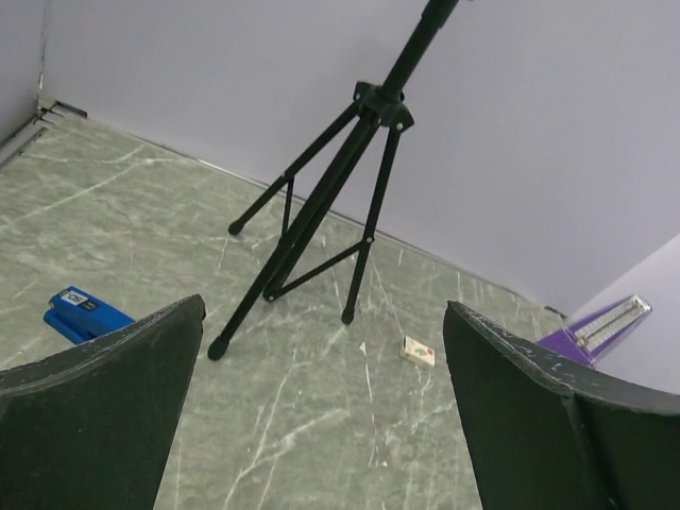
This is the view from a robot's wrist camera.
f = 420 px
Operator: Is the blue stapler right of the gripper or left of it?
Robot: left
Operator: How far must you still advance to be level with the blue stapler? Measure in centimetres. A rough figure will do.
Robot: about 12 centimeters
